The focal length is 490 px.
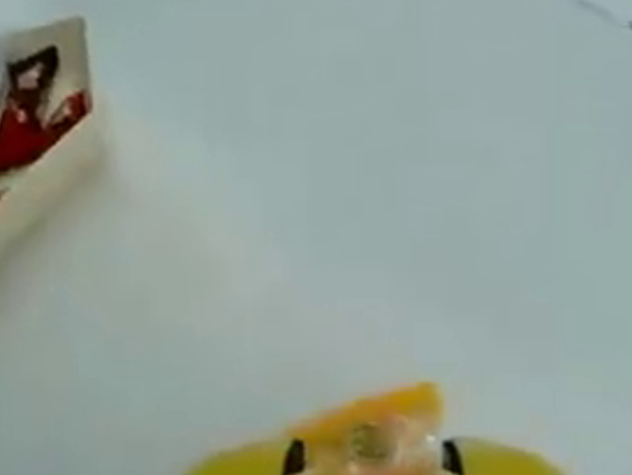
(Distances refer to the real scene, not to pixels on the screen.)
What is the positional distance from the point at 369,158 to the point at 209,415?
0.12 m

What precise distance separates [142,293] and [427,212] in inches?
4.49

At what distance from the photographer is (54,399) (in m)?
0.15

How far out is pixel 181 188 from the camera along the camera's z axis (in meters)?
0.21

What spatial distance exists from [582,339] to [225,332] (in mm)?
123

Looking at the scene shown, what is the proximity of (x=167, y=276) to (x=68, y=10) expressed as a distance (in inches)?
12.10

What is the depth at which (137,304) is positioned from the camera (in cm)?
17.4

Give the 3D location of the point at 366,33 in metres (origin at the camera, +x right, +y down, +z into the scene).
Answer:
(0.028, -0.119, 0.265)

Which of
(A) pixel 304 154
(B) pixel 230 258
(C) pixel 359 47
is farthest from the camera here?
(C) pixel 359 47

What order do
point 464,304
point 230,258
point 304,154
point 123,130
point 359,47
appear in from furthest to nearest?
point 359,47 > point 123,130 > point 304,154 > point 230,258 > point 464,304

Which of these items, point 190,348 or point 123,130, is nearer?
point 190,348

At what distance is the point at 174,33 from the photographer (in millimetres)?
288

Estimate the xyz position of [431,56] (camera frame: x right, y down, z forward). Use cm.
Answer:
(6.1, -9.8, 24.6)

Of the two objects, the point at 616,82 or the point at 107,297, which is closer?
the point at 107,297

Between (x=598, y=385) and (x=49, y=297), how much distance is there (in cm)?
20.9

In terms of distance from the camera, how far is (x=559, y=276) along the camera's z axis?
0.16 metres

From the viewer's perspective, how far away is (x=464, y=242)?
0.18 m

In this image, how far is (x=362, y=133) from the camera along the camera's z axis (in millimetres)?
215

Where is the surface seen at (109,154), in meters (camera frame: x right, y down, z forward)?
(-0.104, -0.040, 0.226)

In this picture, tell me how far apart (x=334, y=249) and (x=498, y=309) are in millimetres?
63

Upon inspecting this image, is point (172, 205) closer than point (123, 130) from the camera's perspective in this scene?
Yes

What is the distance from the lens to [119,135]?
23.2cm

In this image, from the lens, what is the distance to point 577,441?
0.418 feet
